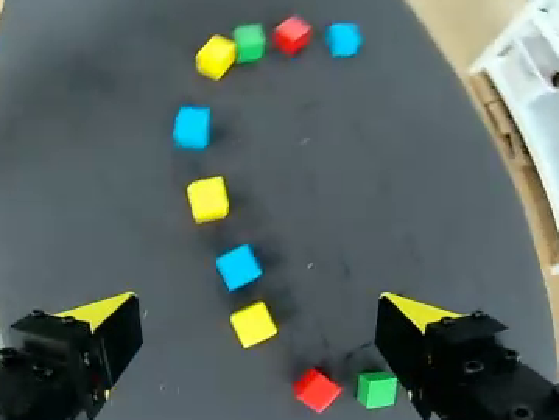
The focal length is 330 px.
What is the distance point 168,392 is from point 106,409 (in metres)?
0.075

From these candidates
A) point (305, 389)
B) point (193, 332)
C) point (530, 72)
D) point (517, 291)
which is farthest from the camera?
point (530, 72)

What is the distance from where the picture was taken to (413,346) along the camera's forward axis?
0.078 m

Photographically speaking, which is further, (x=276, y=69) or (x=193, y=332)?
(x=276, y=69)

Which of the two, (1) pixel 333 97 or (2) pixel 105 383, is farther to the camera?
(1) pixel 333 97

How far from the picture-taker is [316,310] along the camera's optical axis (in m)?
0.310

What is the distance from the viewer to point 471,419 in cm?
4.9

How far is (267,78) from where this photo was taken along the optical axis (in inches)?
14.27

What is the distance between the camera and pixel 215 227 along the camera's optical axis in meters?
0.314

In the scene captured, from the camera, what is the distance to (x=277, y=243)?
1.050 ft

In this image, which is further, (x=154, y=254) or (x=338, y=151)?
(x=338, y=151)

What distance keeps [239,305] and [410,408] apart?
226 mm

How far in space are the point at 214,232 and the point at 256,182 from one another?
0.066 meters

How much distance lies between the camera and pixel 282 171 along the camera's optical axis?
338 mm

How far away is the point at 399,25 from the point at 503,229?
33.3 cm

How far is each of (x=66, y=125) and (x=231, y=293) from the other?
265 millimetres

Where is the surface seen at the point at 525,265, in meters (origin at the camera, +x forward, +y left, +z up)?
(0.357, -0.338, -0.084)

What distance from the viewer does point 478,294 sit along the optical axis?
33.8 cm

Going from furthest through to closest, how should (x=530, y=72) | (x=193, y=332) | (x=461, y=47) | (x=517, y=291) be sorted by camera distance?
(x=461, y=47)
(x=530, y=72)
(x=517, y=291)
(x=193, y=332)

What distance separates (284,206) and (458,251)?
21.4 cm

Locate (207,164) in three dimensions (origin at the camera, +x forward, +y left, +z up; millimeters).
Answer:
(328, 73, 46)

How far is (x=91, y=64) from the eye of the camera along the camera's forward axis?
33.4 cm

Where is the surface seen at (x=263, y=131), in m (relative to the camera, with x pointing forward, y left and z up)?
(0.345, 0.017, 0.084)
